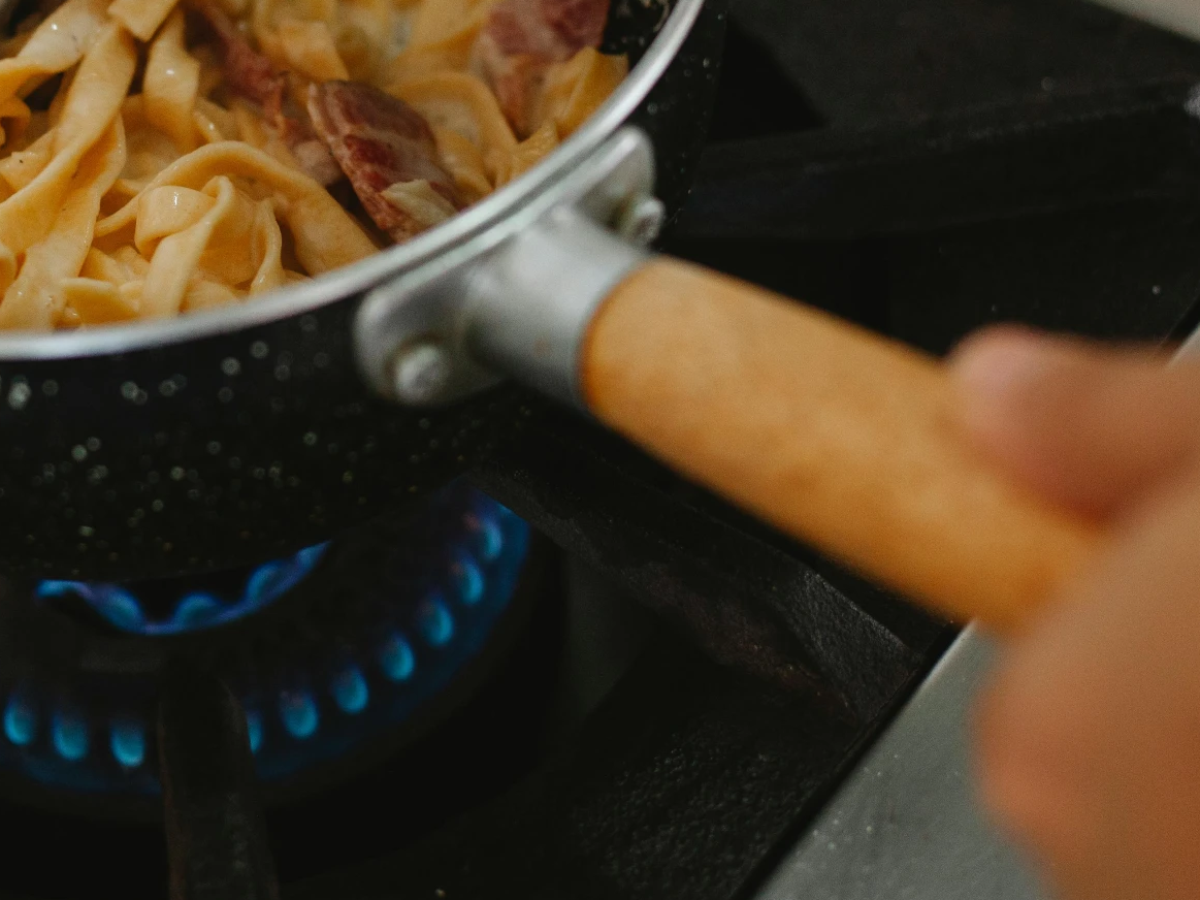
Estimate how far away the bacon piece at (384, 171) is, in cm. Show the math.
Edge pixels: (341, 80), (433, 226)
Actual span ≈ 2.9 cm
Apparent span = √((433 − 341)² + (226 − 80)²) = 173 px
Focal length ≈ 4130 px
Depth = focal length × actual span / apparent span = 4130 × 2.9 / 173 = 69.2 cm
